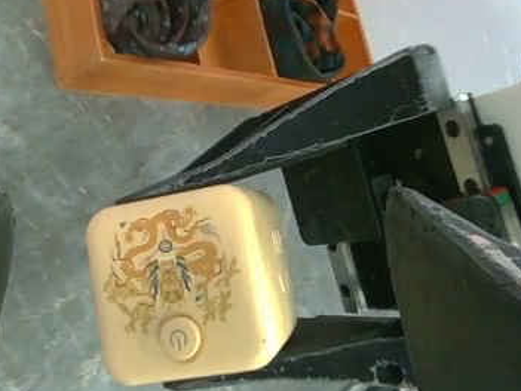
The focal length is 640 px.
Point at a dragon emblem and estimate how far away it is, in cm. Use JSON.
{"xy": [161, 266], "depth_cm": 19.8}
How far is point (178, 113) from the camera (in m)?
0.486
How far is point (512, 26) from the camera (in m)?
0.622
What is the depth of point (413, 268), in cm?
12.9
